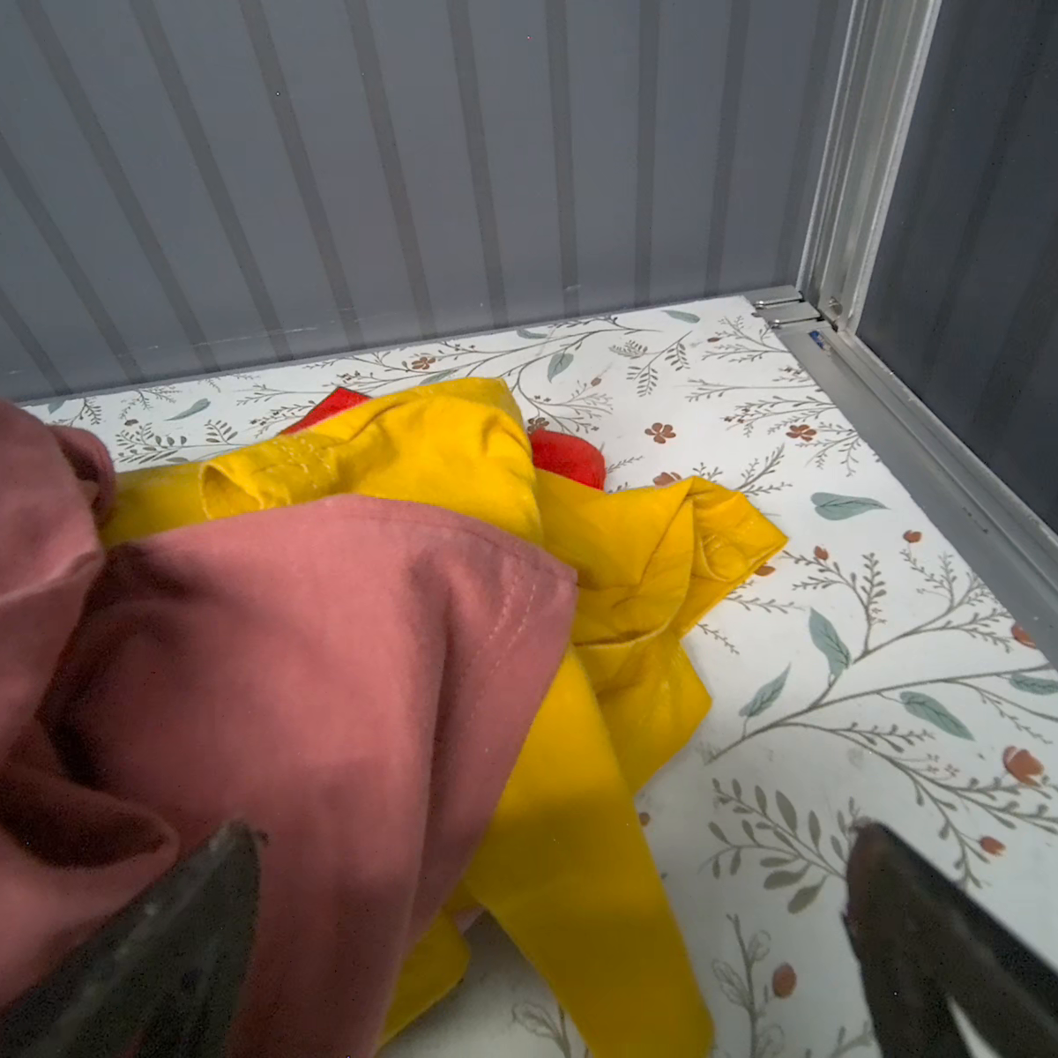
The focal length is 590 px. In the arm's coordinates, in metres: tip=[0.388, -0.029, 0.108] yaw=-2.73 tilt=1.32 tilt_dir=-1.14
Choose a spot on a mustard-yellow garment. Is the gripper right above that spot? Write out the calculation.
Mustard-yellow garment: at (664, 548)
Spot straight below the gripper: (568, 973)
Error right in the image ≈ 0.043 m
Error up in the image ≈ 0.135 m
Image right, in the arm's axes = (cos(yaw), sin(yaw)) = (cos(-2.73), sin(-2.73)) = (-0.916, -0.400)
Image up, in the arm's axes = (-sin(yaw), cos(yaw)) = (0.400, -0.916)
Move = error right · image right + error up · image up = 0.043 · (-0.916, -0.400) + 0.135 · (0.400, -0.916) = (0.015, -0.141) m
New position = tip + move = (0.388, -0.029) + (0.015, -0.141) = (0.403, -0.170) m
Length of the move = √(0.015² + (-0.141)²) = 0.142 m
Lined up (within 0.02 m)? 0.142 ≥ 0.02, so no
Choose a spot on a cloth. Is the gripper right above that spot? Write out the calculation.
Cloth: at (17, 707)
Spot straight below the gripper: (568, 973)
Error right in the image ≈ -0.073 m
Error up in the image ≈ 0.010 m
Image right, in the arm's axes = (cos(yaw), sin(yaw)) = (cos(-2.73), sin(-2.73)) = (-0.916, -0.400)
Image up, in the arm's axes = (-sin(yaw), cos(yaw)) = (0.400, -0.916)
Move = error right · image right + error up · image up = -0.073 · (-0.916, -0.400) + 0.010 · (0.400, -0.916) = (0.071, 0.020) m
New position = tip + move = (0.388, -0.029) + (0.071, 0.020) = (0.459, -0.009) m
Length of the move = √(0.071² + 0.020²) = 0.074 m
Lined up (within 0.02 m)? 0.074 ≥ 0.02, so no
